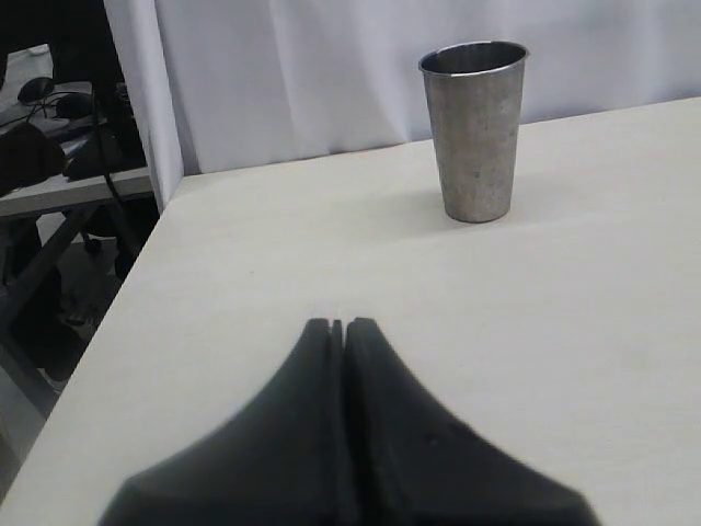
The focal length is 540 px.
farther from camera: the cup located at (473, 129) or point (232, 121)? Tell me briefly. Probably point (232, 121).
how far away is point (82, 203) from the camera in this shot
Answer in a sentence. I'd say 794mm.
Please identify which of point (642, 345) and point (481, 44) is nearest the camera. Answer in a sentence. Point (642, 345) is closer to the camera.
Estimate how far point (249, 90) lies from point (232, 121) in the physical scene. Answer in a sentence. I'd say 45mm.
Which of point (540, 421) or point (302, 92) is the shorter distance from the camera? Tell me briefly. Closer: point (540, 421)
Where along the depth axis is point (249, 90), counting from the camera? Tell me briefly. About 633mm from the camera.
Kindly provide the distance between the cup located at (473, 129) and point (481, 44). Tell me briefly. Looks like 93mm.
